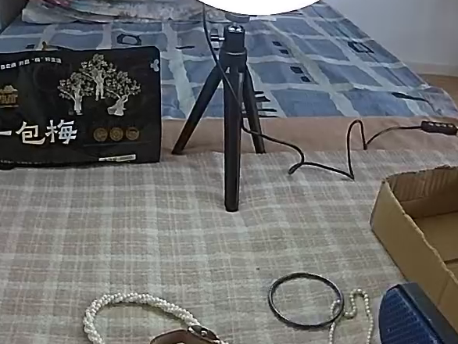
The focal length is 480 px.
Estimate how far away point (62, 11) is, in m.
1.20
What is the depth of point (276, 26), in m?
1.26
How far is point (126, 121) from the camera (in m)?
0.59
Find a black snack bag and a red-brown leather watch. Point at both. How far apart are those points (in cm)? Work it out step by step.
Black snack bag: at (54, 105), depth ≈ 57.5 cm
Red-brown leather watch: at (193, 338), depth ≈ 36.7 cm
Gap across the image ≈ 26.0 cm
Depth gap = 57.5 - 36.7 = 20.8 cm
Distance = √(gap across the image² + depth gap²) = √(26.0² + 20.8²) = 33.3 cm
